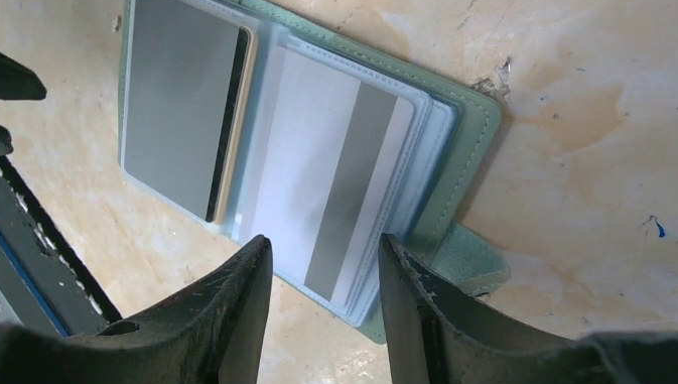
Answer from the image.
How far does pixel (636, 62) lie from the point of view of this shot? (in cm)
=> 10.5 cm
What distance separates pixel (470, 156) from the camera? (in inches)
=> 5.2 in
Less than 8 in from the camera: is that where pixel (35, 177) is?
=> nope
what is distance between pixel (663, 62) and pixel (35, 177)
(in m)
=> 0.338 m
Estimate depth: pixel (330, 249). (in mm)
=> 161 mm
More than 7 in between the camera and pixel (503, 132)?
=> nope
